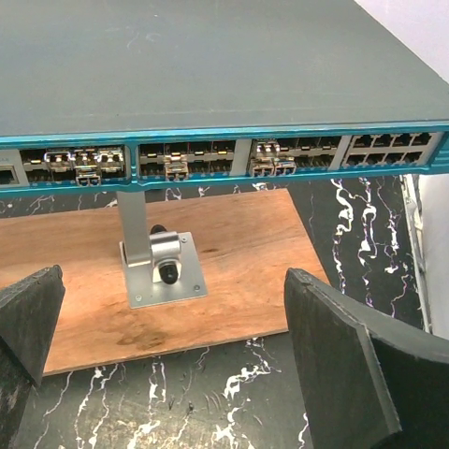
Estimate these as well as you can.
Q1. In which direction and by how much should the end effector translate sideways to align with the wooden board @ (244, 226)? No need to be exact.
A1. right: 9 cm

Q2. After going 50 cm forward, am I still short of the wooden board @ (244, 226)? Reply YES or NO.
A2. NO

